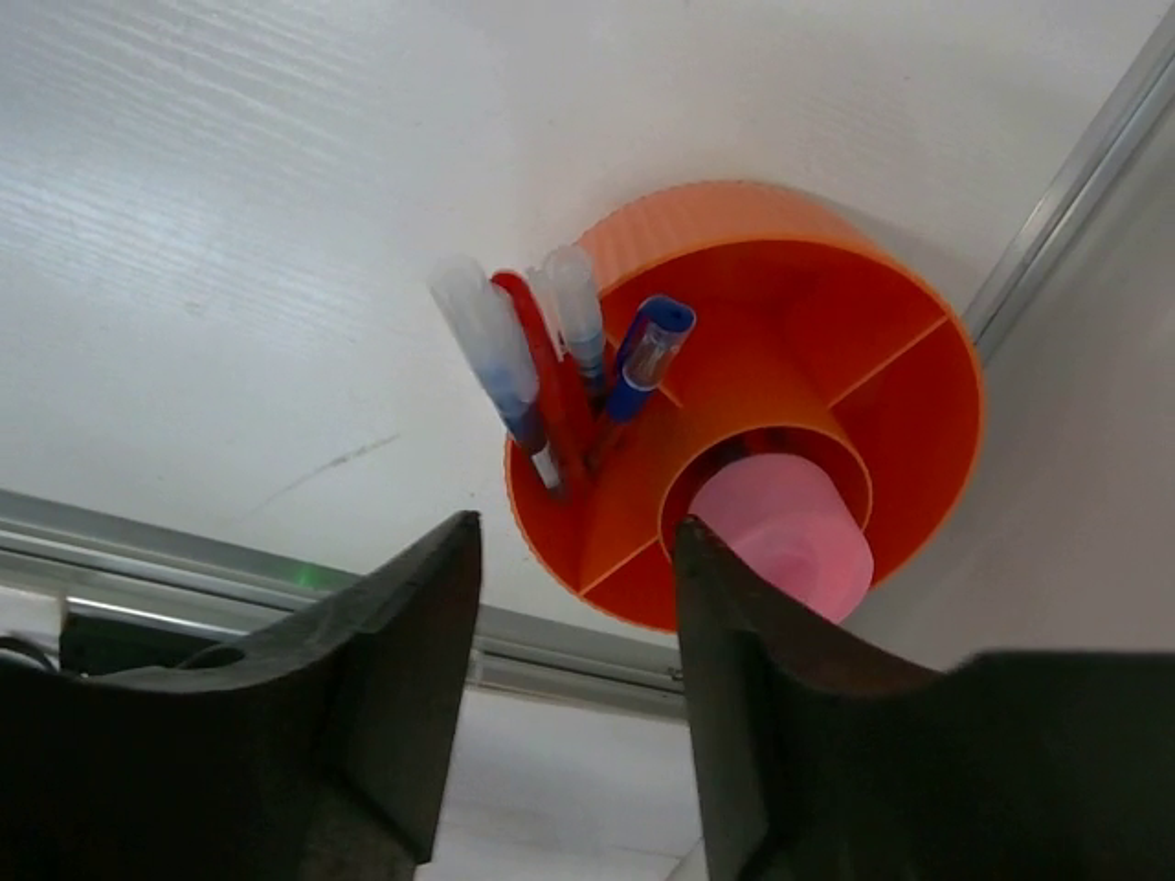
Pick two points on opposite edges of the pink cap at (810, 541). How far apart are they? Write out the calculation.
Actual span ≈ 4.6 cm
Endpoints: (727, 465), (865, 591)
Apparent span = √((865 - 727)² + (591 - 465)²) = 187 px
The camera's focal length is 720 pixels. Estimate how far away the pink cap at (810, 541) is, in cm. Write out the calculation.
Distance = focal length · actual span / apparent span = 720 · 4.6 / 187 = 17.7 cm
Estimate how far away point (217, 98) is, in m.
0.245
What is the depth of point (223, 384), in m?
0.302
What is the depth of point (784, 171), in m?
0.270
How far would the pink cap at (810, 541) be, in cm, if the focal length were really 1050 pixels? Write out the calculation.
Distance = focal length · actual span / apparent span = 1050 · 4.6 / 187 = 25.8 cm
